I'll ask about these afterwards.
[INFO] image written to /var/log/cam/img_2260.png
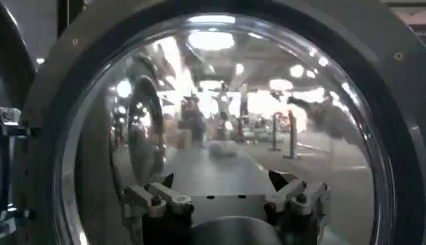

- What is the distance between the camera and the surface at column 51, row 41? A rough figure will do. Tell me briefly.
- About 355 mm.
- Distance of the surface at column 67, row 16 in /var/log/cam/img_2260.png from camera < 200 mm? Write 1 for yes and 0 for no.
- 0
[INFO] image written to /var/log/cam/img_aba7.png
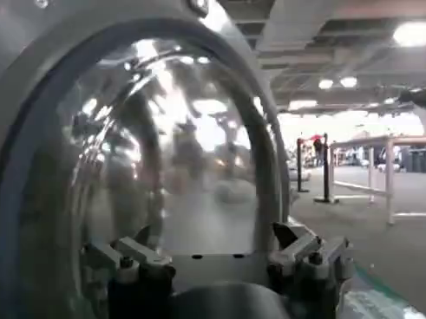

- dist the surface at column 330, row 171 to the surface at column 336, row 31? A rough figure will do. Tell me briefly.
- Best guess: 4152 mm.
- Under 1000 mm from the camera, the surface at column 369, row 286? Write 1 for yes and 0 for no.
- 0
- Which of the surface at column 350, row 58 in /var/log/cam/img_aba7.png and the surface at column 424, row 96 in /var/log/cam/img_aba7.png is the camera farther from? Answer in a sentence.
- The surface at column 350, row 58 in /var/log/cam/img_aba7.png is more distant.
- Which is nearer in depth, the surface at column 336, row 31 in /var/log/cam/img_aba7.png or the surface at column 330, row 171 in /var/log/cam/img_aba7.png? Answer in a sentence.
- The surface at column 330, row 171 in /var/log/cam/img_aba7.png is closer.
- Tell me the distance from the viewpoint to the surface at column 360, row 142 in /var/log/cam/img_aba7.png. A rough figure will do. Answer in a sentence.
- The camera is 2915 mm from the surface at column 360, row 142 in /var/log/cam/img_aba7.png.
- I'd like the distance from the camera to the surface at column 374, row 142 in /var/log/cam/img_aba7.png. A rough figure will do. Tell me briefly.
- Roughly 2730 mm.
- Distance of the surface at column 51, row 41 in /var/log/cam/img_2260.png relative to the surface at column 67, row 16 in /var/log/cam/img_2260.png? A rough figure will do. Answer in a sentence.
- The distance is about 61 mm.
